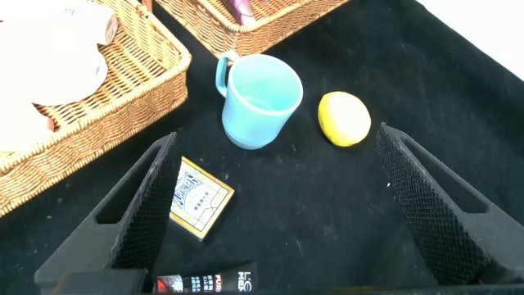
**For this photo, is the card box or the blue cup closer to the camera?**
card box

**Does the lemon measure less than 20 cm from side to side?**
Yes

